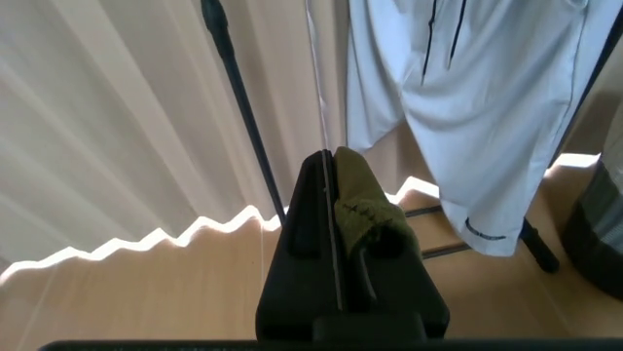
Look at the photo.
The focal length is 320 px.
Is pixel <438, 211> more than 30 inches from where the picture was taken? Yep.
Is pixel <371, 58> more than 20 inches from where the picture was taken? Yep.
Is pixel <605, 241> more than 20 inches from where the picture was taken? Yep.
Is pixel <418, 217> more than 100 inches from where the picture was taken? Nope.
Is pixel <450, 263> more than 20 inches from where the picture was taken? Yep.
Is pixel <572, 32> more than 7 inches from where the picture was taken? Yep.
